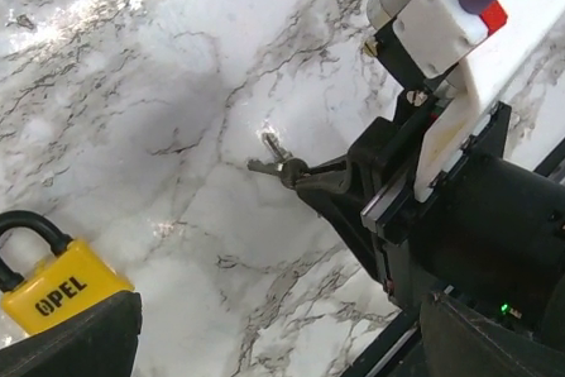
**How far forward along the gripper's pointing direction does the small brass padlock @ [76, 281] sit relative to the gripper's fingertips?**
4.3 cm ahead.

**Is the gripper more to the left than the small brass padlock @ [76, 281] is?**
no

